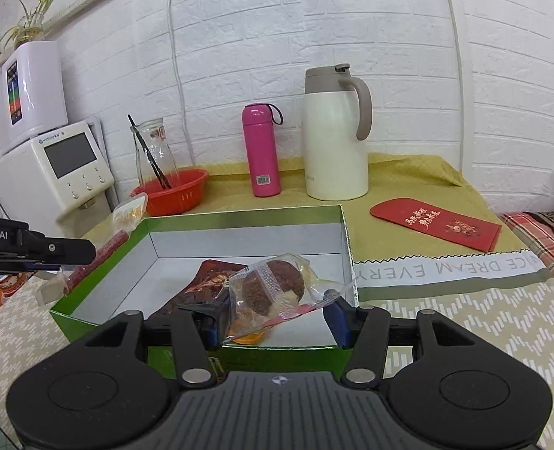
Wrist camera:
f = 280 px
The camera sees the surface at (393, 310) at a depth of 24.9 cm.
Judging by eye, the surface at (120, 308) is 29.7 cm from the camera.
Of the pair the surface at (164, 244) and the surface at (319, 320), the one farther out is the surface at (164, 244).
The depth of the surface at (338, 36) is 49.3 cm.
